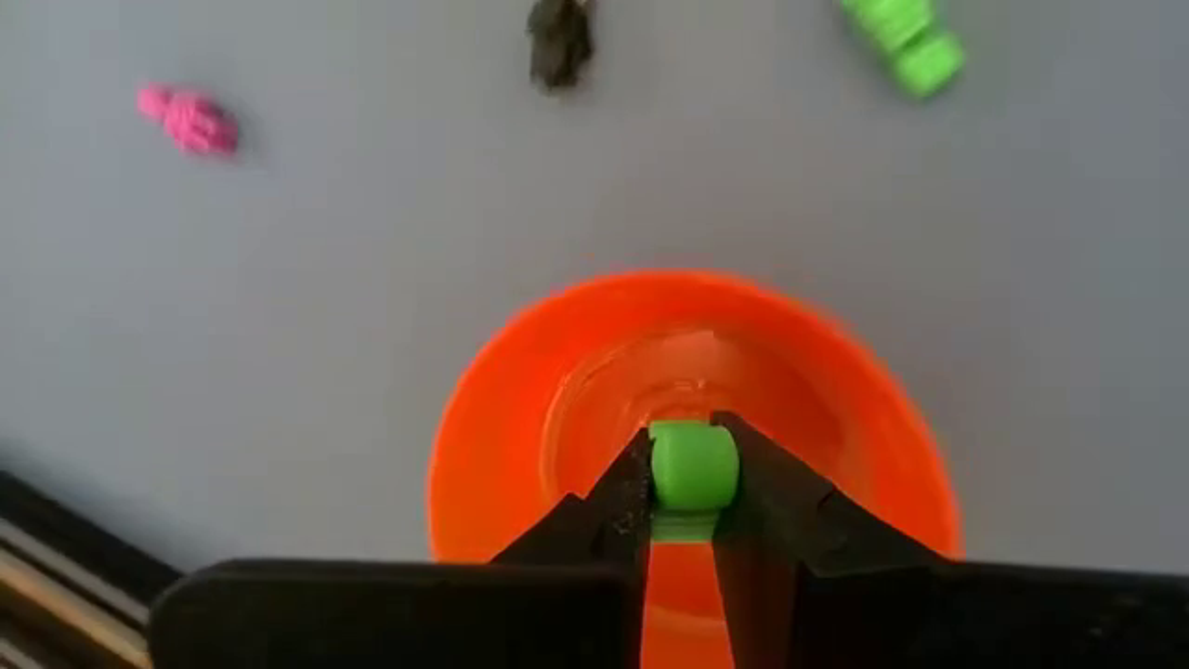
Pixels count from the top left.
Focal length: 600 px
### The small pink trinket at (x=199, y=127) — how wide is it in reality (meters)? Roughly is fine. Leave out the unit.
0.02

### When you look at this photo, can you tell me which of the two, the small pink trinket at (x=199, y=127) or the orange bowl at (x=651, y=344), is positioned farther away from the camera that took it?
small pink trinket

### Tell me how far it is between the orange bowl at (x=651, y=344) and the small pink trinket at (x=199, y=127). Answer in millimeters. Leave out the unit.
177

